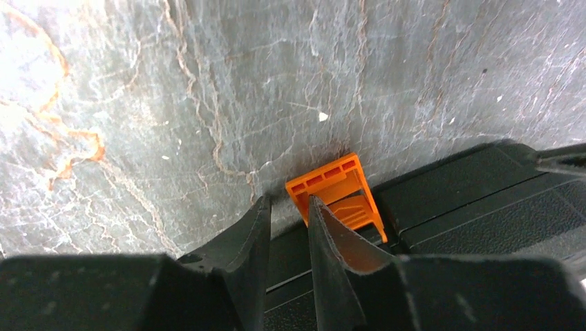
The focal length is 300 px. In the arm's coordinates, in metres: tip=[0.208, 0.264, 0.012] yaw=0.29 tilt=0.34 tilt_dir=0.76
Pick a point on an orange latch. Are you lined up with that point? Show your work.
Orange latch: pixel (336, 179)
Spot straight below the gripper: (286, 193)
Offset right in the picture ≈ 0.023 m
Offset up in the picture ≈ 0.012 m
Picture right, in the arm's axes = (cos(yaw), sin(yaw)) = (cos(0.29), sin(0.29)) = (0.958, 0.286)
Picture up, in the arm's axes = (-sin(yaw), cos(yaw)) = (-0.286, 0.958)
Move = offset right * picture right + offset up * picture up = 0.023 * (0.958, 0.286) + 0.012 * (-0.286, 0.958) = (0.019, 0.018) m
Target = tip + move = (0.208, 0.264) + (0.019, 0.018) = (0.227, 0.282) m
Distance to move = sqrt(0.019^2 + 0.018^2) = 0.026 m
Lined up (within 0.02 m)? 0.026 >= 0.02, so no
